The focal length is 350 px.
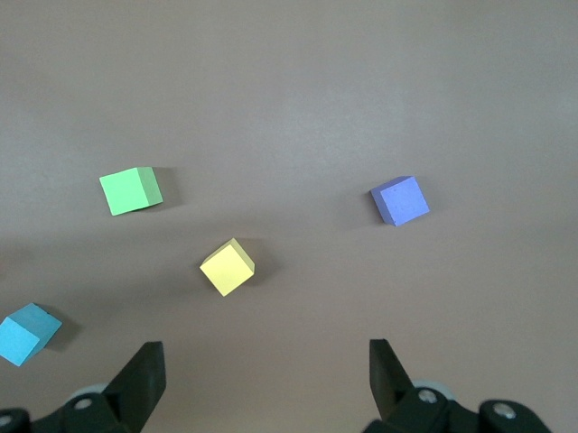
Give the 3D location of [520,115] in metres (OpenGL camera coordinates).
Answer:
(0.391, 0.176, -0.590)

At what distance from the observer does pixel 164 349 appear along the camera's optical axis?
61.3cm

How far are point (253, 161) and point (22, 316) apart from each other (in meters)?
0.446

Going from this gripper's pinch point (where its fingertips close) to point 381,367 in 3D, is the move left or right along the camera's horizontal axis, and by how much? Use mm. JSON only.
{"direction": "right", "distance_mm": 44}

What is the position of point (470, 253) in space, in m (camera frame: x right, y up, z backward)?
(0.319, -0.062, -0.616)

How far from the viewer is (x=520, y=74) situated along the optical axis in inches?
22.92

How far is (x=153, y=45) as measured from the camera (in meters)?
0.554

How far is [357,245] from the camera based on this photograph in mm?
606

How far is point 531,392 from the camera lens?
2.145 ft

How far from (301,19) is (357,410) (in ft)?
2.269

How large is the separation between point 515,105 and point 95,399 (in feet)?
2.292

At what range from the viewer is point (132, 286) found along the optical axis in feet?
1.961

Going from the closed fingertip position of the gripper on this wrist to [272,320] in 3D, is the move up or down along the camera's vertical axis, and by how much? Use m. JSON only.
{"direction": "down", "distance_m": 0.122}

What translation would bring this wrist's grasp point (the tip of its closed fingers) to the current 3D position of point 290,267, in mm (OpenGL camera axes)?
(10, -26, -442)

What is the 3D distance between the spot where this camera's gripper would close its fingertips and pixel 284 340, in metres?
0.484

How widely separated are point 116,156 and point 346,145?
380 mm

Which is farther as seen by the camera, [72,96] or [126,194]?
[72,96]

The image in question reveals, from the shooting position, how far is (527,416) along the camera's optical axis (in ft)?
0.307

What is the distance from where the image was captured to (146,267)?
23.44 inches

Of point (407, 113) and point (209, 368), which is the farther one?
point (209, 368)

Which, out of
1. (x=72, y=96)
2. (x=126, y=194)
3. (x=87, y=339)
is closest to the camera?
(x=126, y=194)

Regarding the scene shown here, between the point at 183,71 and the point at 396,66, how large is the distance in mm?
346

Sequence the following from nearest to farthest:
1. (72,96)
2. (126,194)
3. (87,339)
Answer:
(126,194)
(72,96)
(87,339)

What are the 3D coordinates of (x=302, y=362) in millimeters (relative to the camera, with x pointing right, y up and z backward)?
(21, -260, -627)

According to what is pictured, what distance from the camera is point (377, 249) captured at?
0.609 meters

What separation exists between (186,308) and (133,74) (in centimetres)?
39.9

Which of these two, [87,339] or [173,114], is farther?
[87,339]
